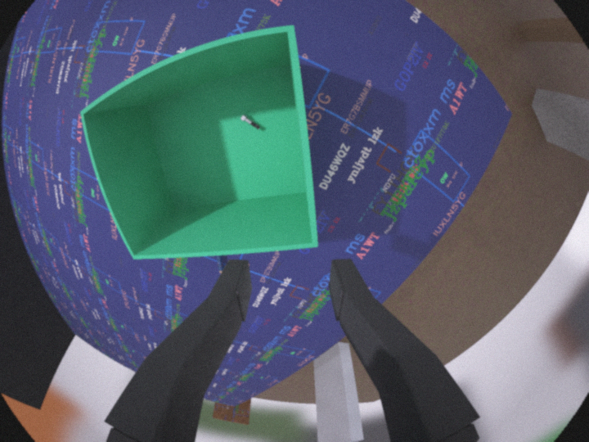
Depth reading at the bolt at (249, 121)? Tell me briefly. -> The bolt at (249, 121) appears at a camera distance of 6.6 inches.
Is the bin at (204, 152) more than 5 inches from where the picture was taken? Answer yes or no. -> yes
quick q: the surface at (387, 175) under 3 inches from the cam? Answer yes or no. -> no
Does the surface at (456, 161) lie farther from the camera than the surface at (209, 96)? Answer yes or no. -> yes
